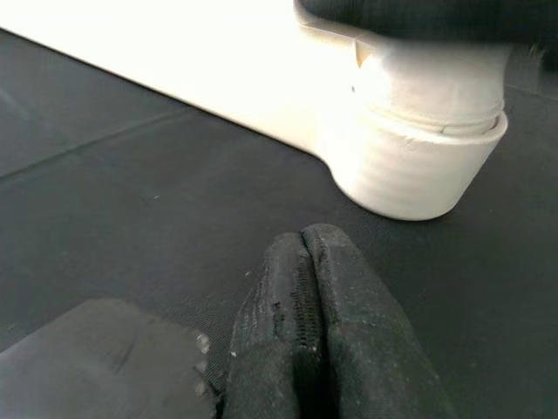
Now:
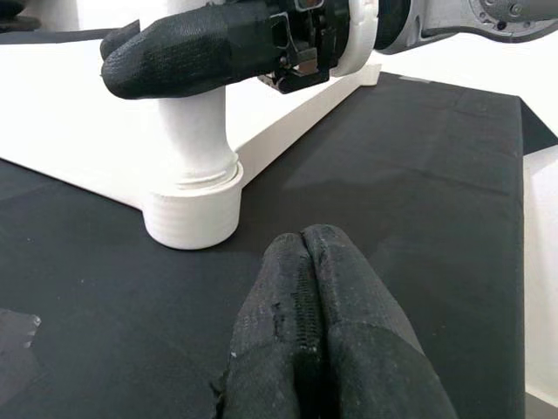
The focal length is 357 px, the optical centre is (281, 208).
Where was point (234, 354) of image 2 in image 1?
on the gripper
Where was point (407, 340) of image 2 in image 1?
on the gripper
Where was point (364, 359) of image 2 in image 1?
on the gripper
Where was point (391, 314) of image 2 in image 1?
on the gripper
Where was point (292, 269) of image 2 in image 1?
on the gripper
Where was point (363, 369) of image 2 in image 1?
on the gripper
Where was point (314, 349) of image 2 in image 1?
on the gripper
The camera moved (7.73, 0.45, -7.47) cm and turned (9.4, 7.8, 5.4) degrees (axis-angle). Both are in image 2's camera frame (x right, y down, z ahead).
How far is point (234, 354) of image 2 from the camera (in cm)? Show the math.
Same point in image 1: it moves with the camera, so can't triangulate
Depth by eye ≈ 6.2 cm
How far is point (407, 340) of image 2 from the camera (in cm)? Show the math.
Same point in image 1: it moves with the camera, so can't triangulate
Depth by eye ≈ 5.9 cm
